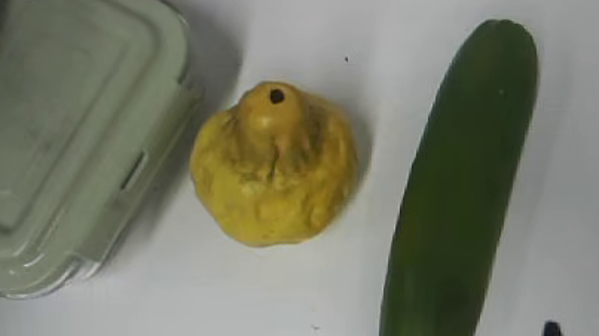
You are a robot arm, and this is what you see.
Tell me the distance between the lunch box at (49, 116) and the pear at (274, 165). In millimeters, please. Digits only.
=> 100
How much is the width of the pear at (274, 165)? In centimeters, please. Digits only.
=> 7.1
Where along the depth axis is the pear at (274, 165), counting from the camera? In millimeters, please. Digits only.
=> 290
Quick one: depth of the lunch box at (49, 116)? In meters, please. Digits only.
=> 0.307
